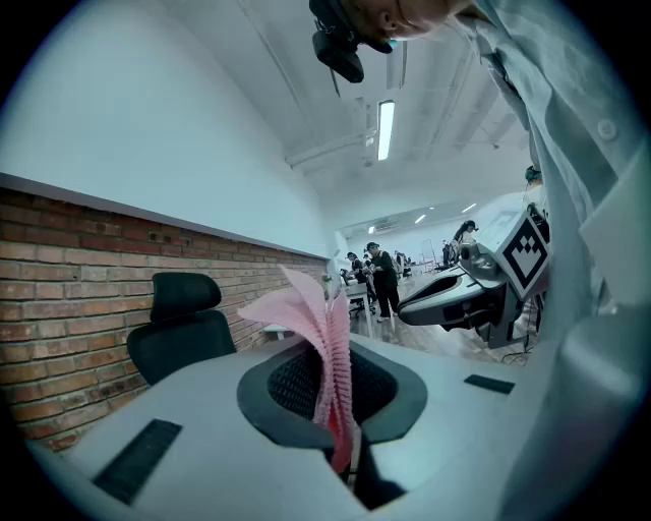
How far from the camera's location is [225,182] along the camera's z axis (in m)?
1.008

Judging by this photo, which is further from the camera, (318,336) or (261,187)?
(261,187)

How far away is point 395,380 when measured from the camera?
0.174 ft

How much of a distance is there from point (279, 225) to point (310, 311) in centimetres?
171.6

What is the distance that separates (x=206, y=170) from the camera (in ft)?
2.748

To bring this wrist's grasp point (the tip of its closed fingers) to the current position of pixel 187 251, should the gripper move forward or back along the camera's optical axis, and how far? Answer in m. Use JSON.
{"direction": "forward", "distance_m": 0.670}

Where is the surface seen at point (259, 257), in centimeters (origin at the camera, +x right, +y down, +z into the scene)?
(-64.2, 2.0, 150.2)

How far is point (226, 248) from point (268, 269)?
555 mm

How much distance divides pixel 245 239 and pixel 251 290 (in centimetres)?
44.5

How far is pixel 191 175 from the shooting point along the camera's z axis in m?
0.716

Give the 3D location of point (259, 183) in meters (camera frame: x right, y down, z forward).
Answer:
(-0.669, -0.774, 1.481)

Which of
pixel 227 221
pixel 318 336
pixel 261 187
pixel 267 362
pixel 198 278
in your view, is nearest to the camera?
pixel 267 362

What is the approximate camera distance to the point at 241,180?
1.200 metres

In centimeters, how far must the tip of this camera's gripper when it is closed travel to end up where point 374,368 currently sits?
4.9

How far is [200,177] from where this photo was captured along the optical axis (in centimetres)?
78.7

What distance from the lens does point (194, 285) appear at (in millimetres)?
640

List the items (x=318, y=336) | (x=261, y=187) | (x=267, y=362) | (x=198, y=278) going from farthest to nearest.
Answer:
(x=261, y=187) > (x=198, y=278) > (x=318, y=336) > (x=267, y=362)

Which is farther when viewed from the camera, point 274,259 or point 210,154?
point 274,259

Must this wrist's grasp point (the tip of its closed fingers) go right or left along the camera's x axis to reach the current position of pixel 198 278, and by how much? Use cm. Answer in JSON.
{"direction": "left", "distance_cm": 67.8}

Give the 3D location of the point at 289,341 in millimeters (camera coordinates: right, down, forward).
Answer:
(-21, 54, 89)

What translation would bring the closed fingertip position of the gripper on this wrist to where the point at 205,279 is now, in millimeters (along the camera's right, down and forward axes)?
(-659, 77, 621)

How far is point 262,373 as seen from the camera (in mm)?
57

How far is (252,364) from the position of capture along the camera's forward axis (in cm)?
6.2

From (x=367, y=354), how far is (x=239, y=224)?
4.186 feet

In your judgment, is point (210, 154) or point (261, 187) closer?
point (210, 154)

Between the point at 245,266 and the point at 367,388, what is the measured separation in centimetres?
140.0

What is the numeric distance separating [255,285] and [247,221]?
579 mm
